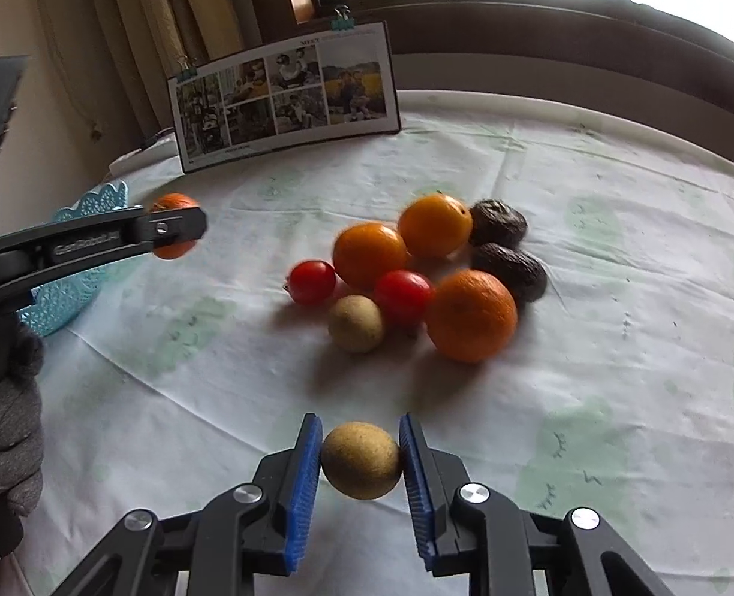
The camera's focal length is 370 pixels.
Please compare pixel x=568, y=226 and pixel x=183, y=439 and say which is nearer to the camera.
Pixel x=183, y=439
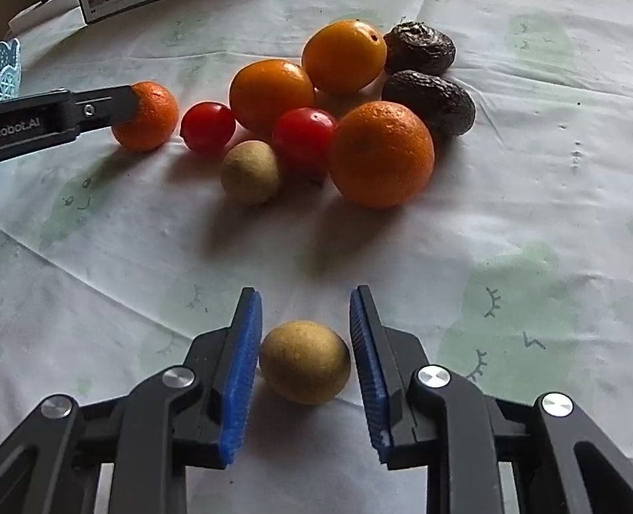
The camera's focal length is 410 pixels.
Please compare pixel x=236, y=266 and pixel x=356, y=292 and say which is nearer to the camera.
Pixel x=356, y=292
